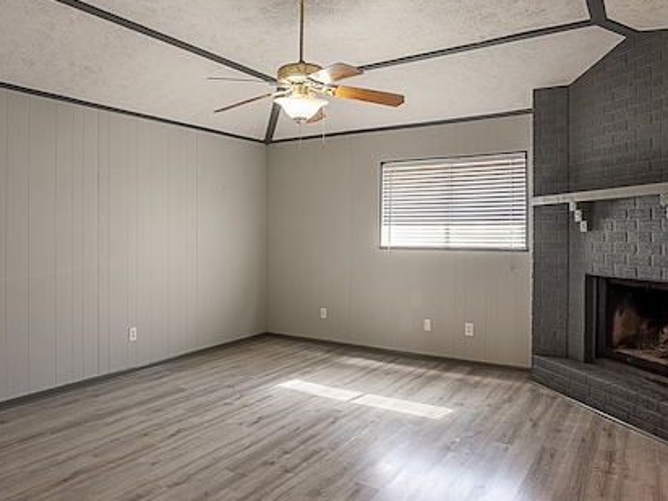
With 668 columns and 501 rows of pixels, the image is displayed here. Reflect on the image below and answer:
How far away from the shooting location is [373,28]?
3.90 metres

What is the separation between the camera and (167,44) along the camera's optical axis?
412 centimetres

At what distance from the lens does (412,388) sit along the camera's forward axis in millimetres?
4898

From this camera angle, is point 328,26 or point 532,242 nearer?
point 328,26

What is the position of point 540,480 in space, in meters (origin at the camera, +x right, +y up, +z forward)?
(1.16, -1.30, 3.12)

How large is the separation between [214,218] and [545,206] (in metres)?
3.55

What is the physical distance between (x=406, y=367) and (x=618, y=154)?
2.81 m

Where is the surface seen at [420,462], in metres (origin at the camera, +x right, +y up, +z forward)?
(0.53, -1.29, 3.34)

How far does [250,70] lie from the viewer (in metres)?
4.71

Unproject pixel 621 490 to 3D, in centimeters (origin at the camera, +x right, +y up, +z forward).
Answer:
(157, -130, 303)

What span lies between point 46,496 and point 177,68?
11.0 feet

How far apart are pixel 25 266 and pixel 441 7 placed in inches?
149

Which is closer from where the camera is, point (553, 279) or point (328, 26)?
point (328, 26)

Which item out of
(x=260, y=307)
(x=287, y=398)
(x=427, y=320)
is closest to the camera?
(x=287, y=398)

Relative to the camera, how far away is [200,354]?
6040 millimetres

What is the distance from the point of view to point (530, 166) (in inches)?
209

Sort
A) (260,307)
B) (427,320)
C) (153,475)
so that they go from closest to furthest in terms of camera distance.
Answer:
(153,475) → (427,320) → (260,307)

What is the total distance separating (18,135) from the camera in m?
4.28

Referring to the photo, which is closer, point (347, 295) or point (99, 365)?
point (99, 365)

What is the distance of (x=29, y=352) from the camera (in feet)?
14.5

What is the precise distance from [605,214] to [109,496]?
4.08 meters

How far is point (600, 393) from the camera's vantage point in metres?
4.23

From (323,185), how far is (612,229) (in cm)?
328
